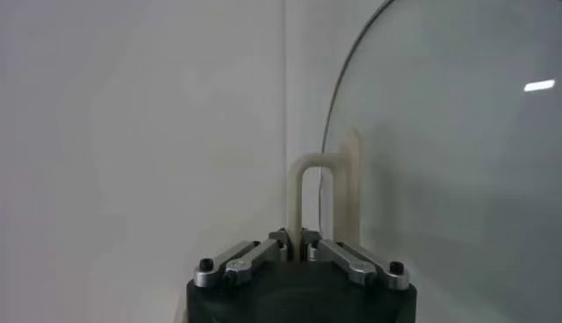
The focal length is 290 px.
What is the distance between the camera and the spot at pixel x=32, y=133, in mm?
469 millimeters.
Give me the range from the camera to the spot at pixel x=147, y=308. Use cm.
52.1 centimeters.
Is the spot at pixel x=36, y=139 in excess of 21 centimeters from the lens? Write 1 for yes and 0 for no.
1
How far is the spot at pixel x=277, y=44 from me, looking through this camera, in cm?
54.7 centimeters.
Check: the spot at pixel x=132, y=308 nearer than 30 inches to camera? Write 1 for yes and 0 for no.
1
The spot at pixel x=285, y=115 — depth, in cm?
55.4 centimeters.
